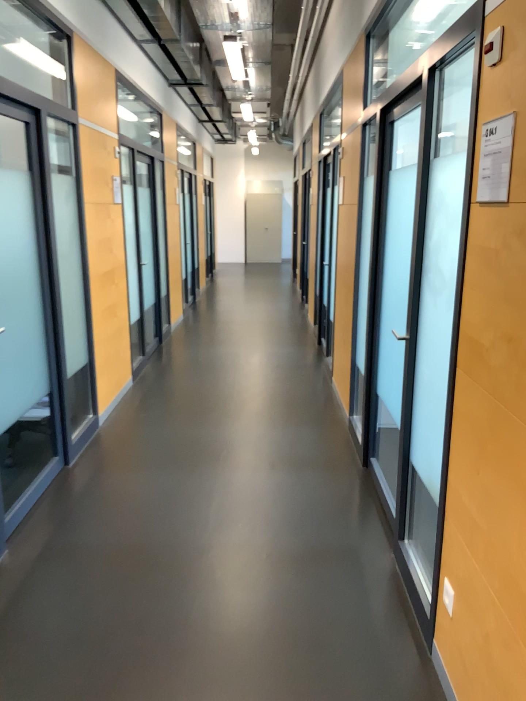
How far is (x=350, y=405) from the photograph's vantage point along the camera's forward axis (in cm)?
417

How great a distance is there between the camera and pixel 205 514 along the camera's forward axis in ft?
9.92

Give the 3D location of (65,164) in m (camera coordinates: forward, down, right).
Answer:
(3.32, -1.01, -1.11)

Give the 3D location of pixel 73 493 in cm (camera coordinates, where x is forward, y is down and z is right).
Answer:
(323, 83, -103)

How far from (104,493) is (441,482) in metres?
2.00

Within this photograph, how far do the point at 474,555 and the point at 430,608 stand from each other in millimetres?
559

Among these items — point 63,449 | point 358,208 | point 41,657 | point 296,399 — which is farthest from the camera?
point 296,399

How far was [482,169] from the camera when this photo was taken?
1.57 meters

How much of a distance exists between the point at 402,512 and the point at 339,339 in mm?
2074

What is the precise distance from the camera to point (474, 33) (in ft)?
6.22

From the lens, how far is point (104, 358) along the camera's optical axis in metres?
4.36

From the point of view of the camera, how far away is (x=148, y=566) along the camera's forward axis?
8.51 feet

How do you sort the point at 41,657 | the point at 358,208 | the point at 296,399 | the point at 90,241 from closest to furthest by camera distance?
1. the point at 41,657
2. the point at 358,208
3. the point at 90,241
4. the point at 296,399

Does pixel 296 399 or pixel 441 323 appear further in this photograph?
pixel 296 399

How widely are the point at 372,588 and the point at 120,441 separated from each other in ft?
6.89

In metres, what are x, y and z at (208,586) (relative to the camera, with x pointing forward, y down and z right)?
(2.47, 1.02, -0.23)

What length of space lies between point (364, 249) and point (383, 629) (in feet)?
7.75

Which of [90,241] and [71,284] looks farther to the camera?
[90,241]

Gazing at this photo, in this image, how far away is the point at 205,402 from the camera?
4.73m

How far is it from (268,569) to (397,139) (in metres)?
3.11

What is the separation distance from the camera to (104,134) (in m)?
4.23

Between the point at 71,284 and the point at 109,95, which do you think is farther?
the point at 109,95

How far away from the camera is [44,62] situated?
13.6 feet
